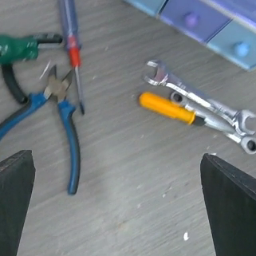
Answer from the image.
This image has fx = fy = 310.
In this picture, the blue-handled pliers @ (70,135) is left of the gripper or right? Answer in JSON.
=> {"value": "left"}
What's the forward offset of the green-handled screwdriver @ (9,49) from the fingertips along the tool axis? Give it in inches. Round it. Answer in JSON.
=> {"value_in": 8}
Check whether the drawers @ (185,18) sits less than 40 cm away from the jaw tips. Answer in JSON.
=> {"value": true}
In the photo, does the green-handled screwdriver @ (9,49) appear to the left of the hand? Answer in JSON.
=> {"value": true}
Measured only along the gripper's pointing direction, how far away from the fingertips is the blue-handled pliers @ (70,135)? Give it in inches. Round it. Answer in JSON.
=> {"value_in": 5}
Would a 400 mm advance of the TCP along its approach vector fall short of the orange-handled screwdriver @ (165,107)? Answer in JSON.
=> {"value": false}
